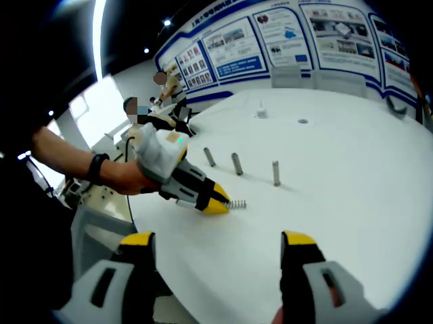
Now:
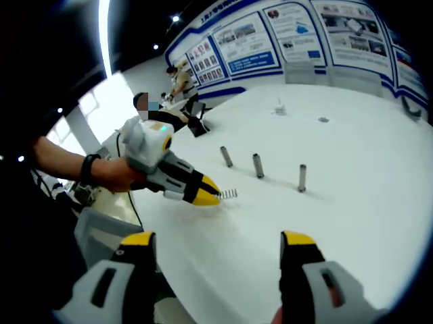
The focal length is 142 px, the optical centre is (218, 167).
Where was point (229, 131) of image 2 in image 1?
[214, 135]
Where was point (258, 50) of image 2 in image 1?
[247, 54]
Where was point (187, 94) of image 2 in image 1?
[176, 99]
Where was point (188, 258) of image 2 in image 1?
[175, 248]
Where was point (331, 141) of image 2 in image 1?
[308, 140]
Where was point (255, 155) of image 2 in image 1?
[233, 154]
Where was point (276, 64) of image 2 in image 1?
[263, 68]
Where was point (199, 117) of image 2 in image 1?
[186, 121]
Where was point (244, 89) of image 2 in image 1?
[232, 93]
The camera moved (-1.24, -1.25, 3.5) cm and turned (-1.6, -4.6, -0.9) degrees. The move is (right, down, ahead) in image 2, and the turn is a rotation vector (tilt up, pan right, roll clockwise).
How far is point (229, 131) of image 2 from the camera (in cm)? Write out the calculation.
Match in image 1: (214, 135)
Lens distortion: small
Without the rotation = (214, 135) rotated by (1.6, 4.6, 0.9) degrees = (226, 131)
Disparity in x = 226 − 229 = -3 px, too small to triangulate
Depth ≈ 51.3 cm
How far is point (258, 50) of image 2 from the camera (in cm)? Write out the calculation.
Match in image 1: (247, 54)
Lens distortion: too large to triangulate
Depth ≈ 163.3 cm
